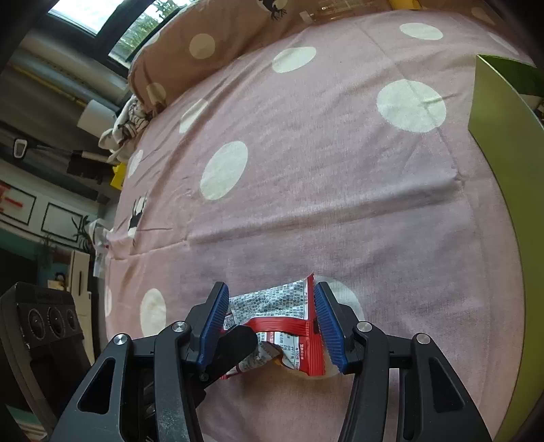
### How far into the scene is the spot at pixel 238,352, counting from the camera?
Roughly 9.5 centimeters

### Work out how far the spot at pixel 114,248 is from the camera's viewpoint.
Roughly 31.3 centimeters

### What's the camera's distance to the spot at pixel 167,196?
Roughly 26.6 centimeters

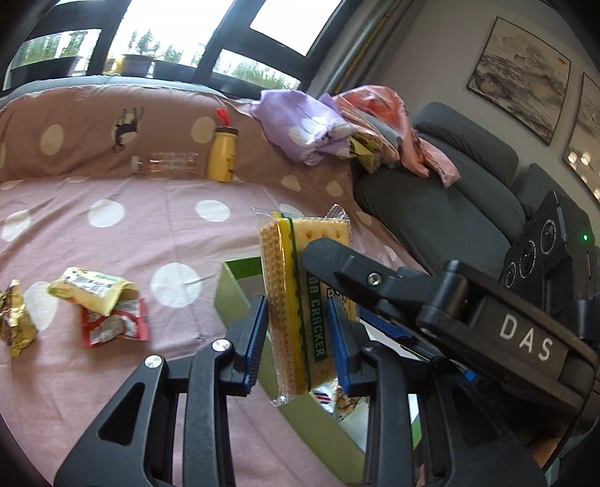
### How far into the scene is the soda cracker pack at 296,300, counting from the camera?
Roughly 10.7 centimeters

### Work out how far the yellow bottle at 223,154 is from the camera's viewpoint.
Roughly 50.3 centimeters

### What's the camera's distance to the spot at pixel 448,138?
Roughly 80.1 centimeters

